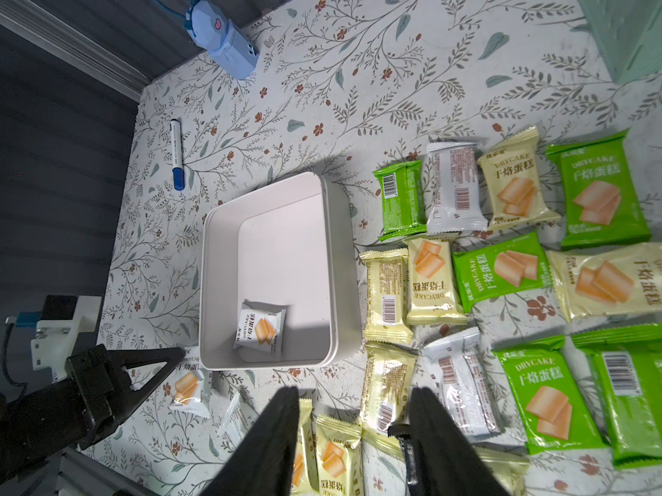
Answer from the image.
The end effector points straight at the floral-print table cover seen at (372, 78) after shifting 1.8 centimeters right and 10.5 centimeters up.
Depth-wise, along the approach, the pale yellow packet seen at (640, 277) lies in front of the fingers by 10.6 centimeters.
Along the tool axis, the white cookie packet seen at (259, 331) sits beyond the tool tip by 19.8 centimeters.
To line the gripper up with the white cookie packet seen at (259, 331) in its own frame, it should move 12.2 centimeters left and 15.6 centimeters down.
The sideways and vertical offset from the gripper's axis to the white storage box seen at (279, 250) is 10.6 centimeters left and 8.7 centimeters down.
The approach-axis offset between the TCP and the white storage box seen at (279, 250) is 26.6 centimeters.
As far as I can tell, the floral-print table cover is 35.8 centimeters from the camera.
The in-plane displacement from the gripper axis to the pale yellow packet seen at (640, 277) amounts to 20.1 centimeters right and 2.1 centimeters down.
